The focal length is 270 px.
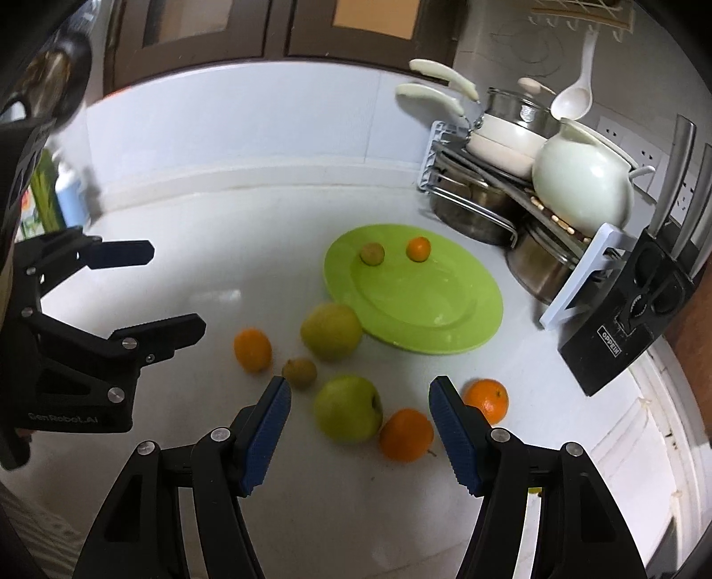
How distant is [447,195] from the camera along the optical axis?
1.312 feet

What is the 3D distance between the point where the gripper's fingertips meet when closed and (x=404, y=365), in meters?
0.130

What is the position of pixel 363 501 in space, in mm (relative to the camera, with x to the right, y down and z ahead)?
(2, 141, 162)

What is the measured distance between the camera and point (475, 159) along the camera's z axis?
0.383m

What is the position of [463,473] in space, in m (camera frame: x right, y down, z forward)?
(0.032, 0.052, 0.070)

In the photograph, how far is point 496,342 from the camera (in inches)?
11.42

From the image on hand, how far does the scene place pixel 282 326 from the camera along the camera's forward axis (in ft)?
0.856

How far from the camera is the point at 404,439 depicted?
0.169 meters

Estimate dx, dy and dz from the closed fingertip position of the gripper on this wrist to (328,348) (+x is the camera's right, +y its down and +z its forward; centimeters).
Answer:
(-2.7, -0.2, 8.8)

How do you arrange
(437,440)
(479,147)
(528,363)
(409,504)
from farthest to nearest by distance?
(479,147) → (528,363) → (437,440) → (409,504)

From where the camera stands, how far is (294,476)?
6.60 inches

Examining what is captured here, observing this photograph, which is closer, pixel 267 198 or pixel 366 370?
pixel 366 370

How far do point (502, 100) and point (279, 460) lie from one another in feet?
1.837

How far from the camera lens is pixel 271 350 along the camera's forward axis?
8.68 inches

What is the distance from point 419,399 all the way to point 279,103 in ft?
1.665

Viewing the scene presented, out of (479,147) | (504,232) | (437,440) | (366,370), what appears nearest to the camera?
(437,440)

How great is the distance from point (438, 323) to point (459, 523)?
20.2cm

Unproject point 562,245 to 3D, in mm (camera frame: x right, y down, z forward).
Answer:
(278, -82, 297)

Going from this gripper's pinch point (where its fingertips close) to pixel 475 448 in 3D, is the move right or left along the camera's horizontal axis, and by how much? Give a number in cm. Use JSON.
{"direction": "right", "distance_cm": 3.3}

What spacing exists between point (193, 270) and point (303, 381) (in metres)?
0.212

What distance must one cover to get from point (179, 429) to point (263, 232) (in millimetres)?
286

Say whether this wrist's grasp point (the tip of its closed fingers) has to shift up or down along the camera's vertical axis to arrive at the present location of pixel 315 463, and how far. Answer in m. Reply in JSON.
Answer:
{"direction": "down", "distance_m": 0.080}

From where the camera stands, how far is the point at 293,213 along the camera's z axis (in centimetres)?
41.5

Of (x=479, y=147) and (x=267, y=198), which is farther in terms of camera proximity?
(x=267, y=198)

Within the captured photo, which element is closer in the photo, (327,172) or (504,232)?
(504,232)

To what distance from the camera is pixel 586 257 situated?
0.732 ft

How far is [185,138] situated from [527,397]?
661 millimetres
